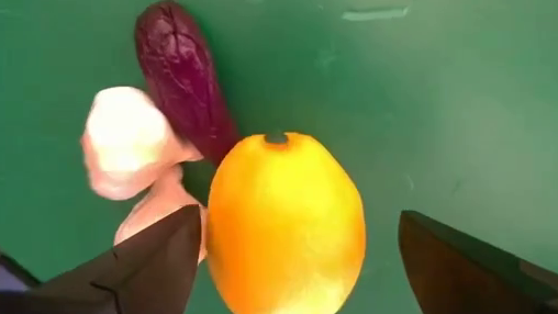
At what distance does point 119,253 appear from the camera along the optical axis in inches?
2.79

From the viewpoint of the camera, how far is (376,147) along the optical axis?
0.400 ft

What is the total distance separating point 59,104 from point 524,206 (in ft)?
0.55

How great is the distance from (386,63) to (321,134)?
3.0 cm

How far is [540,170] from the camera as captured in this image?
123mm

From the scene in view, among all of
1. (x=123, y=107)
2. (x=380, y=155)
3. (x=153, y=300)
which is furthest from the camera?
(x=380, y=155)

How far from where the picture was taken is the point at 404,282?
14.5cm

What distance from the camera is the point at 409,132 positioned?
0.12 metres

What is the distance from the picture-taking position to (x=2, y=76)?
0.385 feet

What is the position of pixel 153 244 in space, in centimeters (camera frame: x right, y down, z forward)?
(-2.7, 1.9, 7.6)

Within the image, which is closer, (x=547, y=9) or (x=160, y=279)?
(x=160, y=279)

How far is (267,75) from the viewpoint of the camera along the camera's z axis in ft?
0.37

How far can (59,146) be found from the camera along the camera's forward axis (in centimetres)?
12.7

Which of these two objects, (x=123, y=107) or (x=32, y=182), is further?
(x=32, y=182)

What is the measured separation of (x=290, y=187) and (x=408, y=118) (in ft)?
0.19

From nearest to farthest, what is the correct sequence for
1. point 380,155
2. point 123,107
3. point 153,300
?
point 153,300 → point 123,107 → point 380,155

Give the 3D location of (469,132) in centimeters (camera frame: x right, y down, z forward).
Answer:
(6.3, -0.8, 11.8)

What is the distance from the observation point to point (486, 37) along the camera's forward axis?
107 millimetres

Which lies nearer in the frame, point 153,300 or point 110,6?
point 153,300

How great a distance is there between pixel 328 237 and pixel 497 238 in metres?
0.09

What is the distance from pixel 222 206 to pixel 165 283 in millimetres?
22

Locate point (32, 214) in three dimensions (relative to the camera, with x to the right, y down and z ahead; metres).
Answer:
(-0.099, 0.023, 0.139)

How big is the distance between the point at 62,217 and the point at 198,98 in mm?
85
